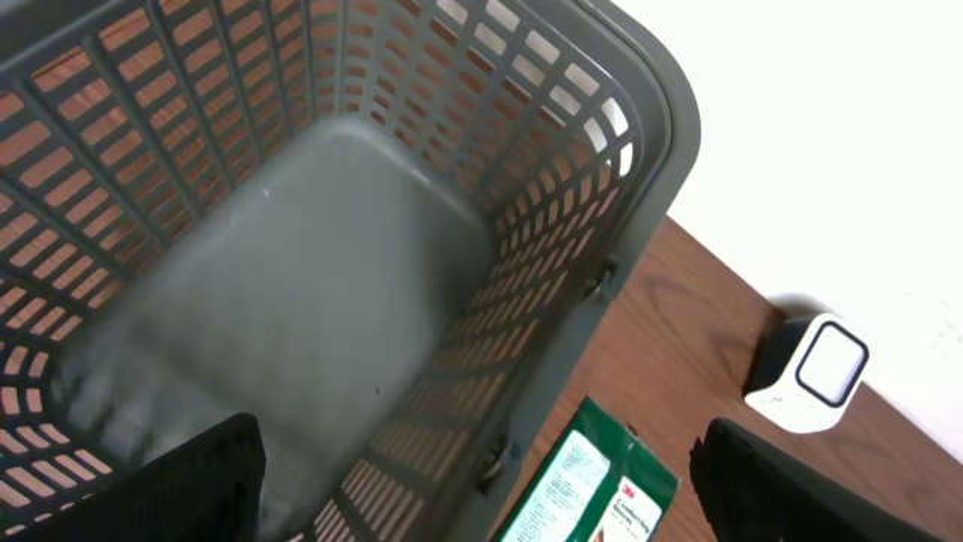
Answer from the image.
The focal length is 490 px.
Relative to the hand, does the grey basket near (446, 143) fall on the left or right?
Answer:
left
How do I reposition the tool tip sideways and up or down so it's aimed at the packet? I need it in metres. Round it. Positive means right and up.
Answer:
[0.11, -0.34]
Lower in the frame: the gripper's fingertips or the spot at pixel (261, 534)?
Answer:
the spot at pixel (261, 534)
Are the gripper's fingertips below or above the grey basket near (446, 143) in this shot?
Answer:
below
